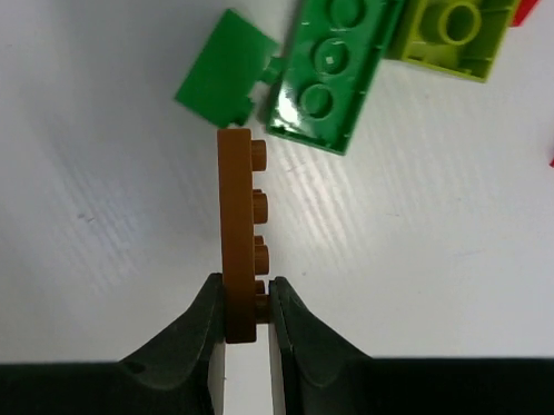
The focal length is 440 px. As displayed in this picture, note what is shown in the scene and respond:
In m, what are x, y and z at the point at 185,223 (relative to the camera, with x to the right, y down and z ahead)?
(-0.038, 0.006, 0.179)

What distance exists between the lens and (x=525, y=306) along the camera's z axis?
216 millimetres

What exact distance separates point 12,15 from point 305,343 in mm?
146

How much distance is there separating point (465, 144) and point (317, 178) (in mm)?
62

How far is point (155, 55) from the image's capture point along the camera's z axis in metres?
0.16

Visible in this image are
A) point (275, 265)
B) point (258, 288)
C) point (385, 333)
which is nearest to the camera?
point (258, 288)

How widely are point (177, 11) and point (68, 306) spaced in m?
0.13

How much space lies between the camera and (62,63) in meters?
0.15

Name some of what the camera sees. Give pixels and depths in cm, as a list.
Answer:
- long green brick (337, 49): 15.6 cm
- flat green tile (224, 82): 13.4 cm
- orange-brown plate (243, 215): 12.4 cm
- yellow-green brick (456, 16): 14.9 cm

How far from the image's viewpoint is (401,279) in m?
0.20

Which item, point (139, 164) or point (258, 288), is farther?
point (139, 164)

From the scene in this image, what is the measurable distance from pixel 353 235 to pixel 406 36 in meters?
0.08

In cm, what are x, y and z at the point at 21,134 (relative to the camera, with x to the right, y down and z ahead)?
(-9.6, -2.8, 15.9)

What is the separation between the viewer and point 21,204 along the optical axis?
0.17 m

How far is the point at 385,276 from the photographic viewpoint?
0.20 metres

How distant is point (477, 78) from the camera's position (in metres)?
0.15

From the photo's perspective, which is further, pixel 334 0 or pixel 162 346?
pixel 334 0

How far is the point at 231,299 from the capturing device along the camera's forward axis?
12.6 centimetres
